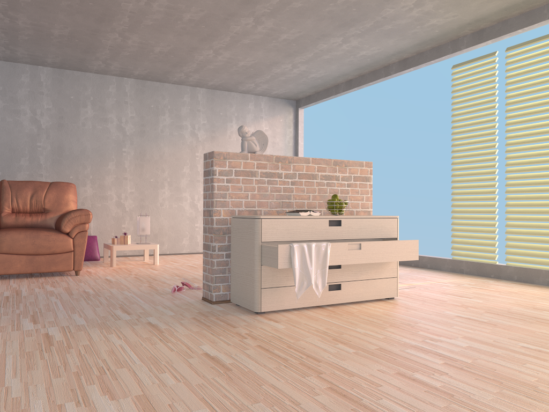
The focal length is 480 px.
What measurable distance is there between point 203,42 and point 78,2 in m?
1.36

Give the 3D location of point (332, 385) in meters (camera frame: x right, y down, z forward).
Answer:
(0.21, 0.66, 1.75)

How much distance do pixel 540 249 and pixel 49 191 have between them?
16.2 ft

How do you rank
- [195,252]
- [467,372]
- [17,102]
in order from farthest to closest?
[195,252], [17,102], [467,372]

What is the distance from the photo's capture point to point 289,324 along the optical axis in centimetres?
269

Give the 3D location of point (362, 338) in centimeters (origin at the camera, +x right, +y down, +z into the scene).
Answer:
(45, 67, 242)

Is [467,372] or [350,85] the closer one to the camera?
[467,372]

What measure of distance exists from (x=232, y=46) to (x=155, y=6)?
120 cm

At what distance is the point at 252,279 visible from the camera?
2.97 metres

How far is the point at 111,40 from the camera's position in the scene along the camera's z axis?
5.12 meters

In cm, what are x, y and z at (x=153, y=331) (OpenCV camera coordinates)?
(-65, 67, 253)

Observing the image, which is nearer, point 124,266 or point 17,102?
point 124,266

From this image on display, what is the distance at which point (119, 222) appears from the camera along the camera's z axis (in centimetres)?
651

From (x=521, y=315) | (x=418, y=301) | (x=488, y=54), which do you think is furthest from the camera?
(x=488, y=54)

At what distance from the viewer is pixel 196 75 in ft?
21.2

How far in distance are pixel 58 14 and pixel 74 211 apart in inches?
72.9

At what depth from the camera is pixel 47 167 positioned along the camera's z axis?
20.0ft

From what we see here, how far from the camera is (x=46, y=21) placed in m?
4.61

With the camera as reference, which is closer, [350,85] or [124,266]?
[124,266]

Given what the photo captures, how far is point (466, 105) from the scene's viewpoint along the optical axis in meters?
4.96

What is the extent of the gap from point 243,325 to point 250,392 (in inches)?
38.7

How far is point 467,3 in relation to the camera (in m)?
4.17

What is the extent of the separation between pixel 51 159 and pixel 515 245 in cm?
547
